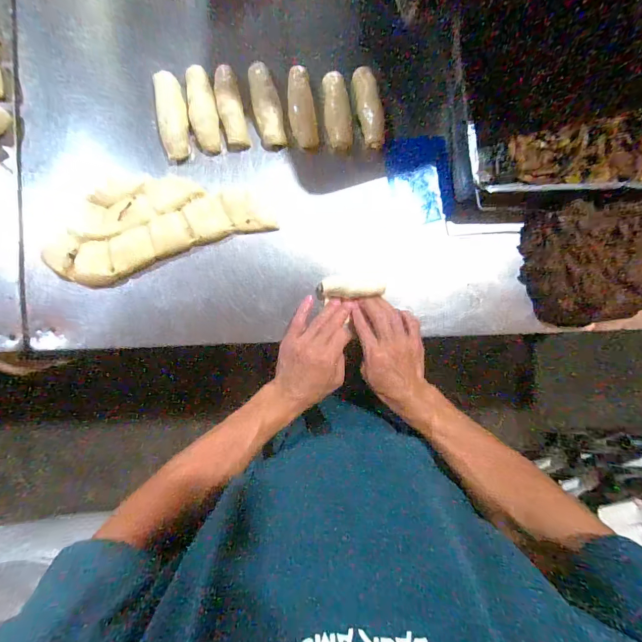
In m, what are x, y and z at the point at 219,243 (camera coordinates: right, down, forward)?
(-0.137, -0.104, 0.471)

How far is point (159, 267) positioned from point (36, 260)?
0.521ft

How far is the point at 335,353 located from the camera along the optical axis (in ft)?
1.416

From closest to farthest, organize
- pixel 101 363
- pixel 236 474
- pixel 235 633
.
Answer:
pixel 235 633, pixel 236 474, pixel 101 363

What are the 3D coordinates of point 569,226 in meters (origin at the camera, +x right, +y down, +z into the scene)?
(0.319, -0.122, 0.460)

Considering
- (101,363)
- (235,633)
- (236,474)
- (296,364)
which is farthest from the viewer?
(101,363)

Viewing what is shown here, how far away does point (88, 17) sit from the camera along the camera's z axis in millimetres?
454

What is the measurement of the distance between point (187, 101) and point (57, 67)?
186 millimetres

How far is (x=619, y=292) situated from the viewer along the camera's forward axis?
462 mm

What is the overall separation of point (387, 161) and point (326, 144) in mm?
88

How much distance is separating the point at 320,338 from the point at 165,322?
0.223 metres

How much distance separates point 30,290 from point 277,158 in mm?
374

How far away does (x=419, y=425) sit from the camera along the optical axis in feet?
1.381

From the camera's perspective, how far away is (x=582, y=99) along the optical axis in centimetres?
46.3

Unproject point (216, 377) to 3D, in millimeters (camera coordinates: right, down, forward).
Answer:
(-148, 79, 499)

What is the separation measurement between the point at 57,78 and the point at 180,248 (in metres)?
0.282

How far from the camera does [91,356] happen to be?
48.0 cm

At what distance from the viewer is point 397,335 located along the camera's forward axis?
44.6 cm

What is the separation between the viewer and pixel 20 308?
0.471m

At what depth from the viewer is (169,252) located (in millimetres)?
461

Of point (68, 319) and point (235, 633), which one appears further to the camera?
point (68, 319)

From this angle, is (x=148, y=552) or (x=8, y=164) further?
(x=8, y=164)

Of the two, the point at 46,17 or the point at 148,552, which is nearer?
the point at 148,552
